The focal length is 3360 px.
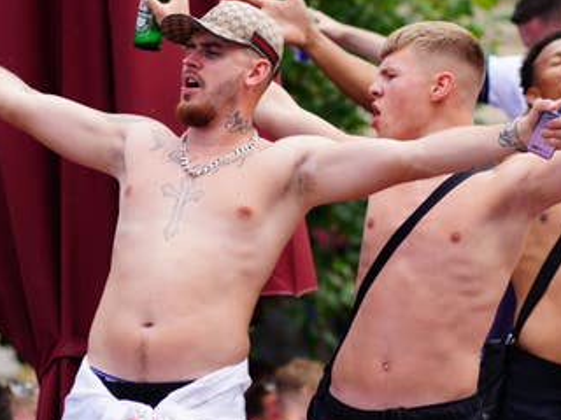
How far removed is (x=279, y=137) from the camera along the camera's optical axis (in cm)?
1129

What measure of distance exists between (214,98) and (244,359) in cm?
86

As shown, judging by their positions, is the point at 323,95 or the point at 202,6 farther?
the point at 323,95

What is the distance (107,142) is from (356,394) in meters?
1.10

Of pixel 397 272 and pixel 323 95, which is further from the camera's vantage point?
pixel 323 95

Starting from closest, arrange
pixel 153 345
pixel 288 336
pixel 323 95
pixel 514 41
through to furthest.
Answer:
1. pixel 153 345
2. pixel 323 95
3. pixel 288 336
4. pixel 514 41

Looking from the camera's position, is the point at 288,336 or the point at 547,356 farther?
the point at 288,336

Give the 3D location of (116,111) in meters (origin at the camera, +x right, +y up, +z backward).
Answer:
(-0.54, 0.33, -11.09)

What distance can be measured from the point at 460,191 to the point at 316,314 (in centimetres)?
747

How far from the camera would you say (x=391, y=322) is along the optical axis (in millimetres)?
10367

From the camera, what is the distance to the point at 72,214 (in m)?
11.0

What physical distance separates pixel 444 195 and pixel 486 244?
0.95 feet

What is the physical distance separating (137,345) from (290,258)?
1709 millimetres

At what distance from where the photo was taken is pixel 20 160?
11.2m

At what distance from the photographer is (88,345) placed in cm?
1036

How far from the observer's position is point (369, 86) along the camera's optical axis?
1225 cm

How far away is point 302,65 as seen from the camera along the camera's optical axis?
1704cm

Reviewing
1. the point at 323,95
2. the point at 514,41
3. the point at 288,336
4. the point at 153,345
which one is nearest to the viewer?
the point at 153,345

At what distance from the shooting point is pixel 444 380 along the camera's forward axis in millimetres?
10276

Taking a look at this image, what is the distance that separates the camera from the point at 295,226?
33.7 feet

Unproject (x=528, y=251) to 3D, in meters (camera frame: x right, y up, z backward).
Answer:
(0.85, -0.14, -11.48)

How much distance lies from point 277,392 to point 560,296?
17.8 ft

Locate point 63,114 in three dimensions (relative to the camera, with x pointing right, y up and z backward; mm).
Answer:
(-671, 296, -10412)
